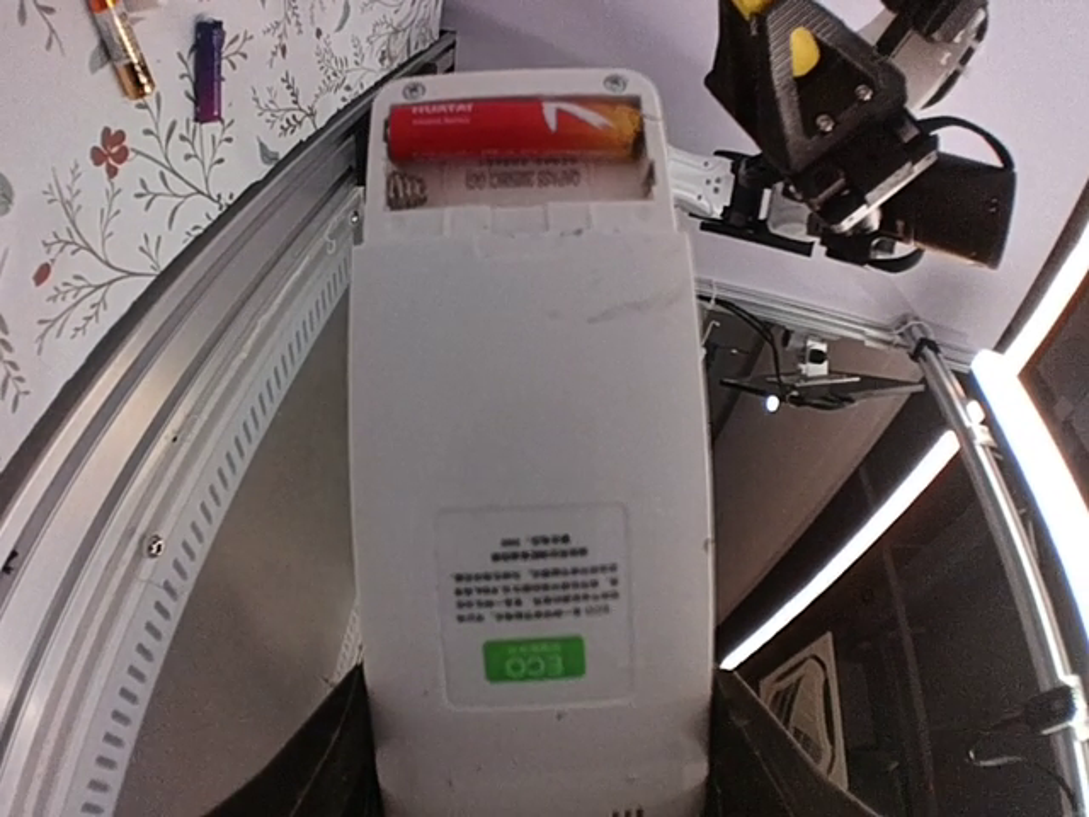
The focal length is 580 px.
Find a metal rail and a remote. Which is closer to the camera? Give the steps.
Metal rail: pixel (153, 392), depth ≈ 20.2 cm
Remote: pixel (528, 511), depth ≈ 7.9 cm
Depths: 7.9 < 20.2
Closer: remote
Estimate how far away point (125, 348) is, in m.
0.18
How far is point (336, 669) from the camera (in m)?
0.52
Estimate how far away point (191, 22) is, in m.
0.16
